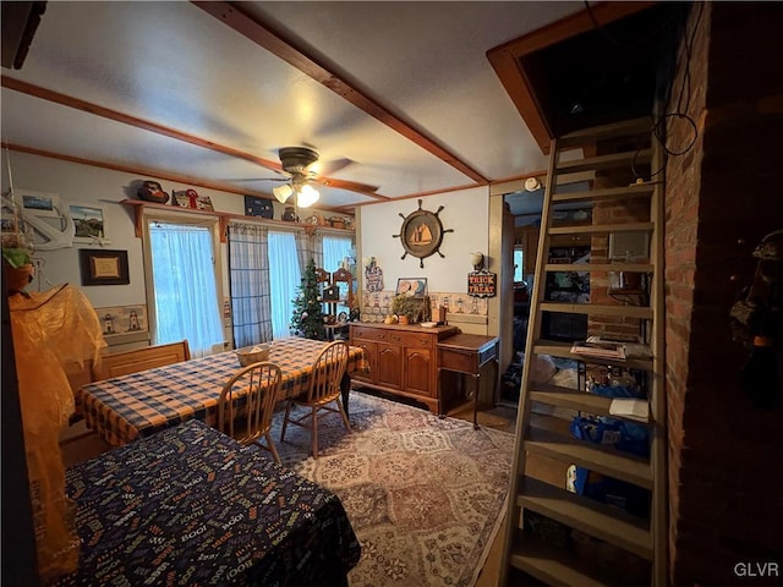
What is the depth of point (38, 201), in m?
2.37
